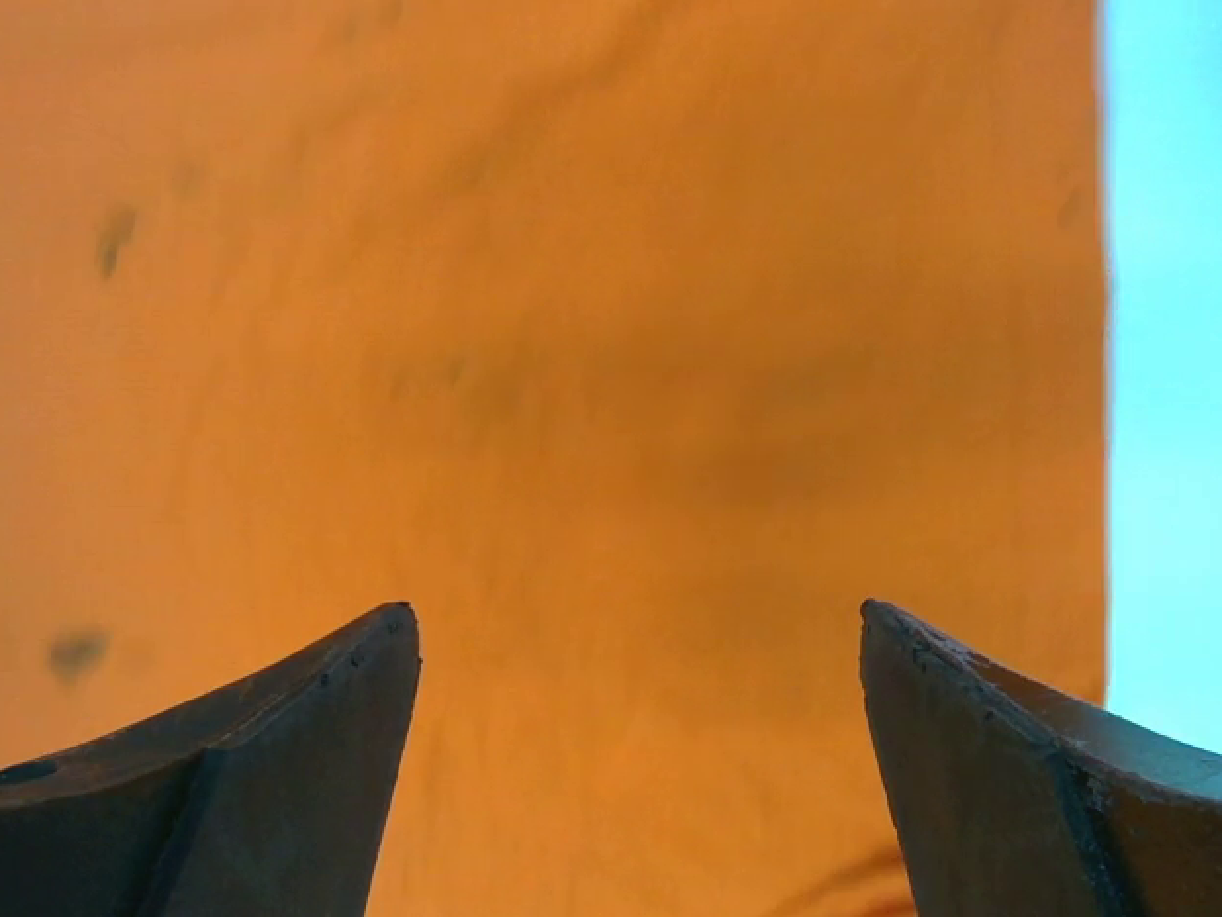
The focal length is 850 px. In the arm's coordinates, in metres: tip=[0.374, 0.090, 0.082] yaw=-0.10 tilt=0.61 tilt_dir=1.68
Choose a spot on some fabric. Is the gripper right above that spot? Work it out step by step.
Fabric: pixel (582, 388)
Going straight down, the gripper lands at: (676, 527)
Offset right in the image ~ -0.022 m
Offset up in the image ~ 0.034 m
Image right, in the arm's axes = (cos(yaw), sin(yaw)) = (cos(-0.10), sin(-0.10)) = (0.995, -0.100)
Image up, in the arm's axes = (-sin(yaw), cos(yaw)) = (0.100, 0.995)
Move = offset right * image right + offset up * image up = -0.022 * (0.995, -0.100) + 0.034 * (0.100, 0.995) = (-0.018, 0.036) m
Target = tip + move = (0.374, 0.090) + (-0.018, 0.036) = (0.356, 0.126) m
Length of the move = sqrt((-0.018)**2 + 0.036**2) = 0.040 m
Lined up (within 0.02 m)? 0.040 >= 0.02, so no
